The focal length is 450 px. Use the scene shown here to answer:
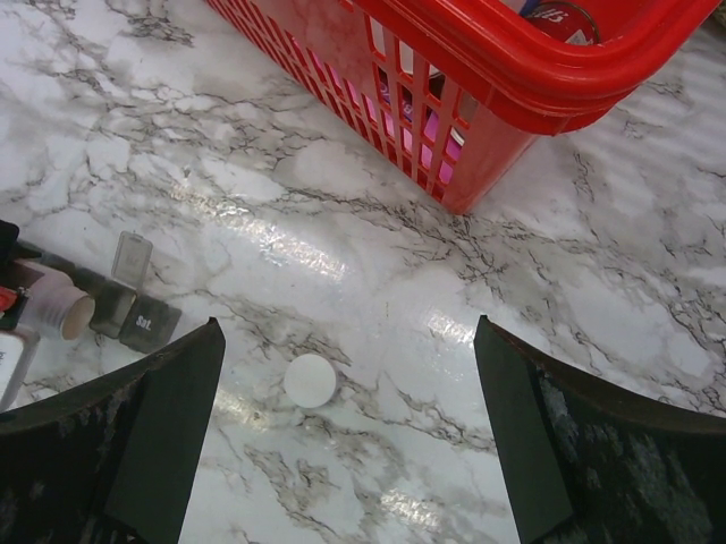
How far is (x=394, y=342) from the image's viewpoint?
332 mm

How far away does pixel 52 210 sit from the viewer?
375mm

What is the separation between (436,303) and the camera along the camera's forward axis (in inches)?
13.15

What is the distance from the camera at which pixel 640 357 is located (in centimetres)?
31.5

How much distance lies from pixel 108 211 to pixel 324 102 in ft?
0.665

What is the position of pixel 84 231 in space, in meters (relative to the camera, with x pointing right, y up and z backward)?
(-0.236, 0.036, -0.369)

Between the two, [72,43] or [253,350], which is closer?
[253,350]

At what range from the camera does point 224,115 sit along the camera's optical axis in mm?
375

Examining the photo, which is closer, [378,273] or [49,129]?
[378,273]

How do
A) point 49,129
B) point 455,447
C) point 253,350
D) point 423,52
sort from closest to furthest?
point 423,52, point 455,447, point 253,350, point 49,129

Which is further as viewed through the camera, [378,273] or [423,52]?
[378,273]

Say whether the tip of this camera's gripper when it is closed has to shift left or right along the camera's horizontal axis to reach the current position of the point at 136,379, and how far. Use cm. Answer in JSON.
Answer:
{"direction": "left", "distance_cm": 4.4}

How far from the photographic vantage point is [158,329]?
327mm

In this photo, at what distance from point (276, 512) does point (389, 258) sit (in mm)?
204

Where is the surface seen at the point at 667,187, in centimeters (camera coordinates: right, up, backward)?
(22.8, 6.6, -33.2)

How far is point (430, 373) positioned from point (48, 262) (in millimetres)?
308

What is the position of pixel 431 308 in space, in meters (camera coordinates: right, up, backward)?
(0.049, -0.026, -0.334)

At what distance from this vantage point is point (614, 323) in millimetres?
320

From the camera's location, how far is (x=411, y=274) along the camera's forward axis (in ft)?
1.112

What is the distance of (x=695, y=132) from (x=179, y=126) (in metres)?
0.414

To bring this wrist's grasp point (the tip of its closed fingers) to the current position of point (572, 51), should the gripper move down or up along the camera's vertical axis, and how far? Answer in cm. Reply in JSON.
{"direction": "up", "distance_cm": 6.8}

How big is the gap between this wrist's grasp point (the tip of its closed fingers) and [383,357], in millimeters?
188

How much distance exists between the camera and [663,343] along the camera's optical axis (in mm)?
315

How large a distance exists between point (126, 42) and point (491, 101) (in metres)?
0.406

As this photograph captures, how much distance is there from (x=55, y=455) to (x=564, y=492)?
3.48 inches

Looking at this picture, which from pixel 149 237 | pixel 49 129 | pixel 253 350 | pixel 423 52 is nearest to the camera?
pixel 423 52

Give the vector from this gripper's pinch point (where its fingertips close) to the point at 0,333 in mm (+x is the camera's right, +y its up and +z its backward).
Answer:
(-150, -6, -39)
